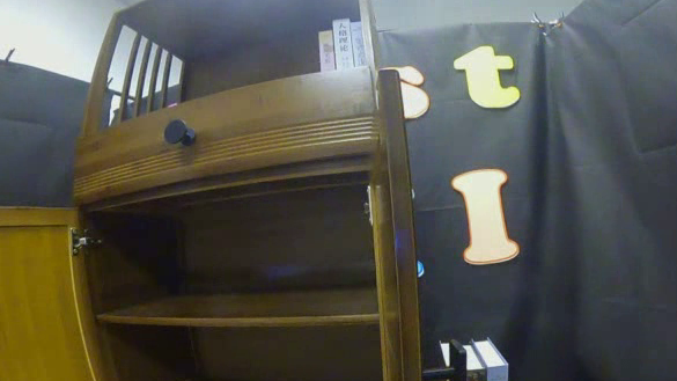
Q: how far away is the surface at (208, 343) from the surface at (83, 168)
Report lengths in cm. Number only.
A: 56.9
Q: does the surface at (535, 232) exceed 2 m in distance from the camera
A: no
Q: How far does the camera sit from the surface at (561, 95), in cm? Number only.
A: 85.6
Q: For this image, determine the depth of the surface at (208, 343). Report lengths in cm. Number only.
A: 82.7
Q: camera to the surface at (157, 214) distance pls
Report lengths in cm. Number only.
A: 81.5
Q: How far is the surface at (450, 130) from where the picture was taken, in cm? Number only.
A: 93.5
